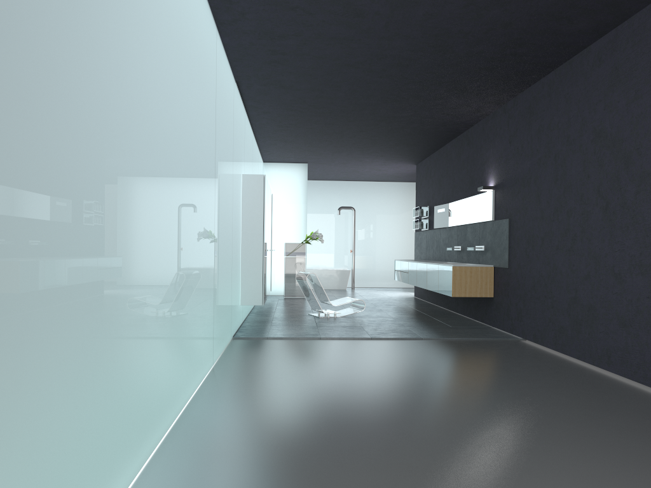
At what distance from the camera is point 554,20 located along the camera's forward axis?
6.01 metres

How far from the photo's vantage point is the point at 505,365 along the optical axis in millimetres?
6610

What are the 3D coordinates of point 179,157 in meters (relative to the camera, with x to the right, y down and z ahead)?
(-1.12, -0.76, 4.34)

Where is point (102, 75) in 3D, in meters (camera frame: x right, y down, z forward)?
(-1.02, -0.83, 2.58)

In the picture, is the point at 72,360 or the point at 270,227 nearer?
the point at 72,360

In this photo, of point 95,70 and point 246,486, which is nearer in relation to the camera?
point 95,70

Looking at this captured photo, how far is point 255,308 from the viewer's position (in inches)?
491

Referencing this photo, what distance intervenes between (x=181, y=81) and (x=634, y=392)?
499cm

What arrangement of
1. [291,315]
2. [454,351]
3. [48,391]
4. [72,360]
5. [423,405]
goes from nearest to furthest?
[48,391] → [72,360] → [423,405] → [454,351] → [291,315]

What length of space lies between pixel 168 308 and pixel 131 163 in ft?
4.28

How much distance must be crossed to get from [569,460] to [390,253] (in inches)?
650

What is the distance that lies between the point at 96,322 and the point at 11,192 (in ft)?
3.03

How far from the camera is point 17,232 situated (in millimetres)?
1807

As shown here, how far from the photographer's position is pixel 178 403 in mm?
4436

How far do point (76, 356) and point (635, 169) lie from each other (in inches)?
221

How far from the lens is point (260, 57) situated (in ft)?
23.9

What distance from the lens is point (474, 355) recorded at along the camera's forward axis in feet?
23.7

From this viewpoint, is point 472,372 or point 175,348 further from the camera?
point 472,372

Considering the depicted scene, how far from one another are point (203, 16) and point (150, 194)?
8.91 feet

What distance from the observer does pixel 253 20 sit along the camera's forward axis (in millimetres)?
6110

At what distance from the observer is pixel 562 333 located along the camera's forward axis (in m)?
7.31

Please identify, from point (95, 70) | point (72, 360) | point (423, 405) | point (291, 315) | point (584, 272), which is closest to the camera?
point (72, 360)

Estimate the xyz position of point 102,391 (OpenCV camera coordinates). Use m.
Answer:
(-1.04, 0.63, 2.64)
